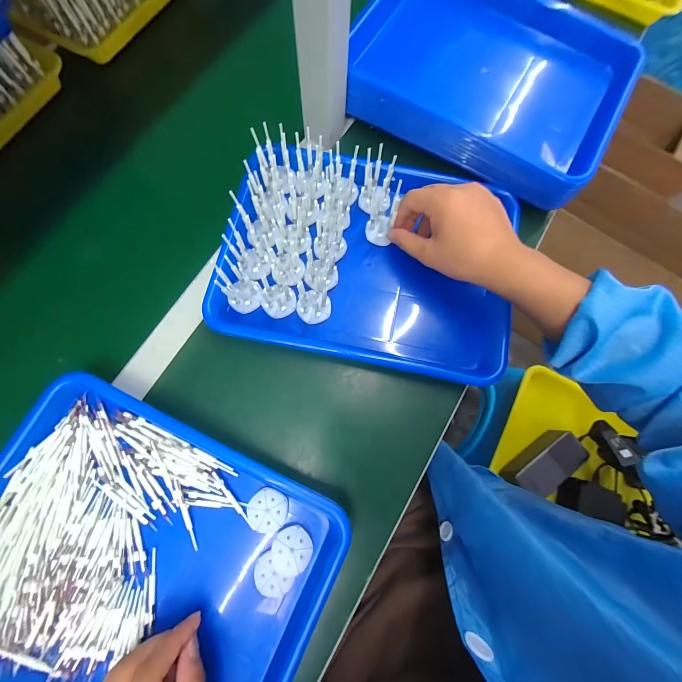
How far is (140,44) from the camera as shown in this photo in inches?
19.64

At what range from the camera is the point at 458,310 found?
364mm

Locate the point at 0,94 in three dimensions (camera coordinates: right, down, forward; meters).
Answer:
(-0.436, -0.316, 0.394)

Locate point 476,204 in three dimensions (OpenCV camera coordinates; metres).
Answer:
(0.127, -0.127, 0.287)

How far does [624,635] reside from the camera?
164 mm

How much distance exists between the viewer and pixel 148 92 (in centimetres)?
55.1

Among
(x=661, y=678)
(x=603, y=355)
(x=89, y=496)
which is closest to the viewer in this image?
(x=661, y=678)

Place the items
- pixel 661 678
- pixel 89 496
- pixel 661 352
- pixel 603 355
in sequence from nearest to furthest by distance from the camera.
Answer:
pixel 661 678
pixel 661 352
pixel 603 355
pixel 89 496

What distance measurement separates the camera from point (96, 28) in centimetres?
42.3

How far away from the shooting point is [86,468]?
30.2cm

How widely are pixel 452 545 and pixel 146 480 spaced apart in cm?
32.1

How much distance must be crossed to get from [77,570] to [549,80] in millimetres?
770

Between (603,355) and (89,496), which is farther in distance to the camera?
(89,496)

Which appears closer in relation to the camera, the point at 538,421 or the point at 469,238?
the point at 469,238

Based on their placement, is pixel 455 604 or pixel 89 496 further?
pixel 89 496

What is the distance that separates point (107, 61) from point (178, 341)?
17.63 inches

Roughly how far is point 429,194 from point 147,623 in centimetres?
48.0

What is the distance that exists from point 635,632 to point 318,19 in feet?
1.625

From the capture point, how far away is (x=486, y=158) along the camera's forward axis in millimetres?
375

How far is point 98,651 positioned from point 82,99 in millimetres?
688

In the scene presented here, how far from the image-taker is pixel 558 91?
42.2 centimetres

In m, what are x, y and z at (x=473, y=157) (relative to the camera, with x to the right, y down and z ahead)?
(0.163, -0.227, 0.380)

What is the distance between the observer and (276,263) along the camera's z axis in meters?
0.350
